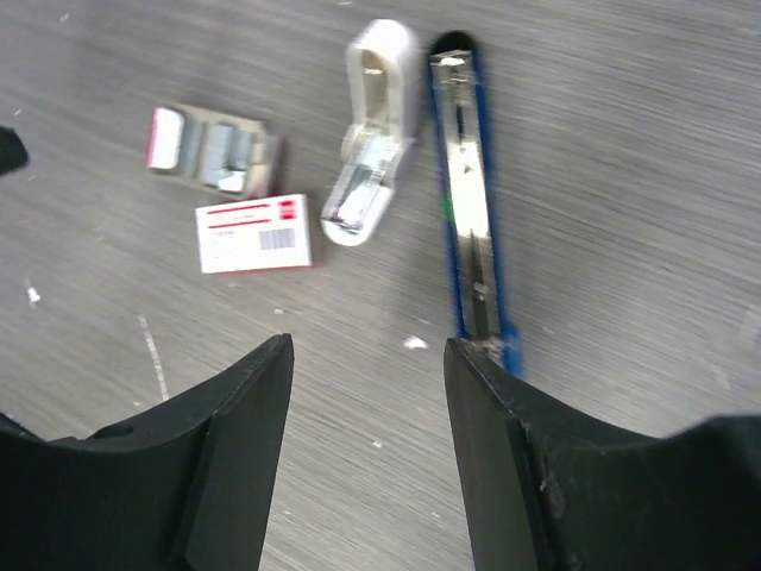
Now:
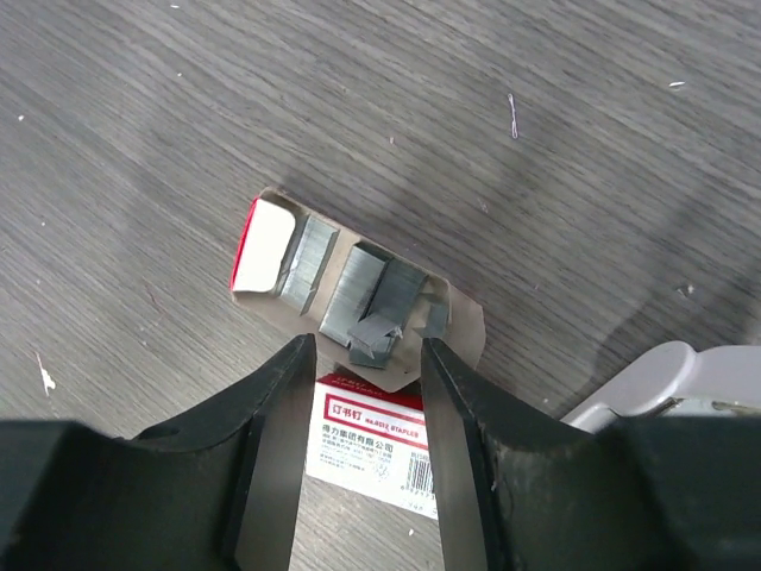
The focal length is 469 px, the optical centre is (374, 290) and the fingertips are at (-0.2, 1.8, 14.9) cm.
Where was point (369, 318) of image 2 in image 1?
[228, 165]
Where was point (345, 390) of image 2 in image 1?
[217, 206]
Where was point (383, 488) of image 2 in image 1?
[247, 261]
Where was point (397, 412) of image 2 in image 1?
[248, 205]
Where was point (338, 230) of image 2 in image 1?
[206, 119]
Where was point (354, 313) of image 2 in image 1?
[220, 163]
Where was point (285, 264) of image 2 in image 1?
[179, 148]
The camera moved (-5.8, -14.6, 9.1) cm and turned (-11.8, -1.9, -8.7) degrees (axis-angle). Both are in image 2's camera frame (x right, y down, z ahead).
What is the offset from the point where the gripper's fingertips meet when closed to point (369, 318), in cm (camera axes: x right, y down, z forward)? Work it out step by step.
Match in image 1: (228, 165)
Lens distortion: small
Corrected for the turn = (228, 165) rotated by (11.8, 1.9, 8.7) degrees = (263, 34)
Disparity in y = 34 − 318 = -284 px
Pixels from centre = 34 − 290 = -256 px
Depth = (focal length × move down − pixels from centre × move ahead) ÷ disparity = (469 × (-14.6) − (-256) × 9.1) ÷ (-284) = (-6847.4 − (-2329.6)) ÷ (-284) = -4517.8 ÷ (-284) = 15.9 cm
Right of the camera = (x − centre x) × depth ÷ focal length = (369 − 374) × 15.9 ÷ 469 = -0.2 cm
Down from the camera = (y − centre y) × depth ÷ focal length = (318 − 290) × 15.9 ÷ 469 = 0.9 cm
Offset = (right, down, depth) − fingertips = (-0.2, 0.9, 15.9) − (-0.2, 1.8, 14.9) = (0.0, -0.9, 1.0) cm
Would closing now pinch that exact spot? maybe
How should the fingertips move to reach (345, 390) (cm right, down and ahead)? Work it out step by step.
Match in image 1: (217, 206)
Lens distortion: small
Corrected for the turn = (217, 206) rotated by (11.8, 1.9, 8.7) degrees = (247, 79)
Disparity in y = 79 − 390 = -311 px
Pixels from centre = 79 − 290 = -211 px
Depth = (focal length × move down − pixels from centre × move ahead) ÷ disparity = (469 × (-14.6) − (-211) × 9.1) ÷ (-311) = (-6847.4 − (-1920.1)) ÷ (-311) = -4927.3 ÷ (-311) = 15.8 cm
Right of the camera = (x − centre x) × depth ÷ focal length = (345 − 374) × 15.8 ÷ 469 = -1.0 cm
Down from the camera = (y − centre y) × depth ÷ focal length = (390 − 290) × 15.8 ÷ 469 = 3.4 cm
Offset = (right, down, depth) − fingertips = (-1.0, 3.4, 15.8) − (-0.2, 1.8, 14.9) = (-0.8, 1.6, 0.9) cm
Would closing now pinch that exact spot? maybe
